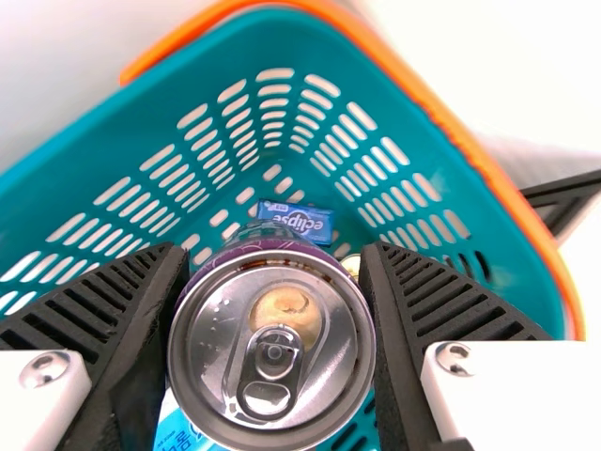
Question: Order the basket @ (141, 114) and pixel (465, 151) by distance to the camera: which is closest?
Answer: the basket @ (141, 114)

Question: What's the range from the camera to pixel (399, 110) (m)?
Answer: 0.222 m

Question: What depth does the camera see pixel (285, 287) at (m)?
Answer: 0.098 m

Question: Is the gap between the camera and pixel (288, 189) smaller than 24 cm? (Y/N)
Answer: N

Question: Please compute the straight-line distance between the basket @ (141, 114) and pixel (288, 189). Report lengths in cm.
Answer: 21.2 cm

